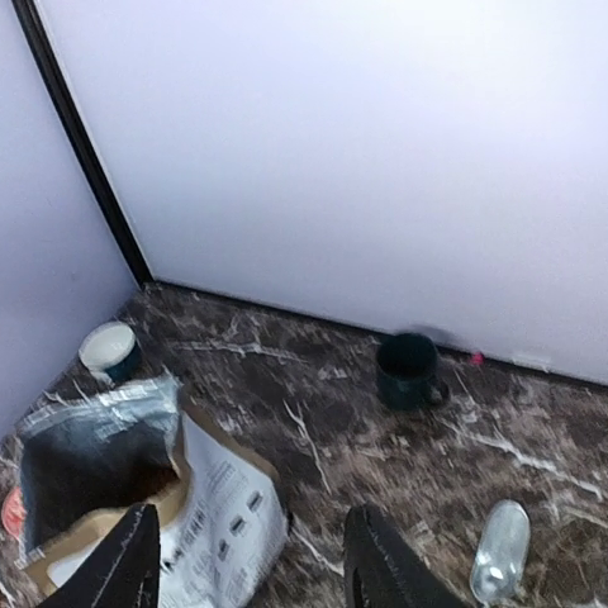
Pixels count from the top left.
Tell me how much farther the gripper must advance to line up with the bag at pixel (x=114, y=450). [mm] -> 208mm
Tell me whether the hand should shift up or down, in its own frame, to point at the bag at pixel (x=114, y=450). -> down
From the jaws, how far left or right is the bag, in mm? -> 123mm left
